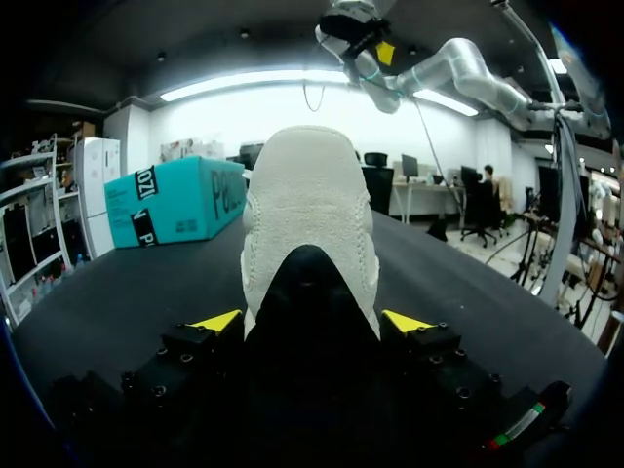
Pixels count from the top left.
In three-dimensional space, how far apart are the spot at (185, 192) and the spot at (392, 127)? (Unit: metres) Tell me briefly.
Roughly 3.73 m in a straight line.
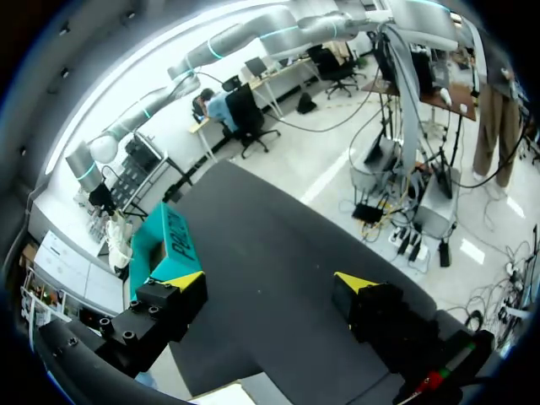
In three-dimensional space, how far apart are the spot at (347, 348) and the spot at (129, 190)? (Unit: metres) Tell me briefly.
Roughly 3.16 m in a straight line.
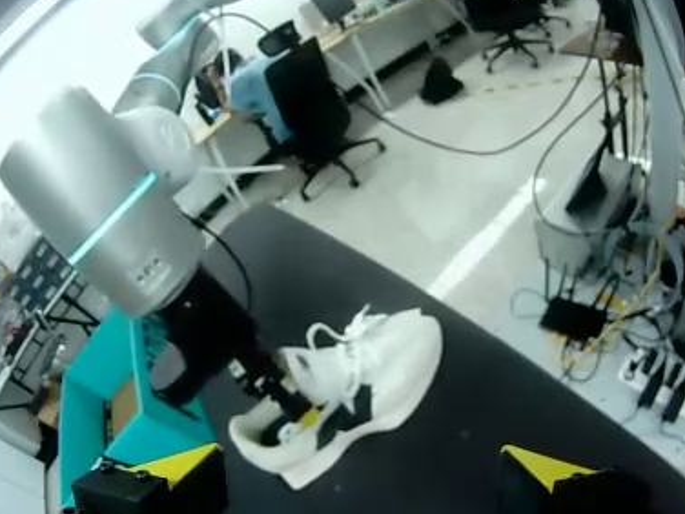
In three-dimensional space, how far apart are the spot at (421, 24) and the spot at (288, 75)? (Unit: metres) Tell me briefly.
Roughly 2.63 m in a straight line.
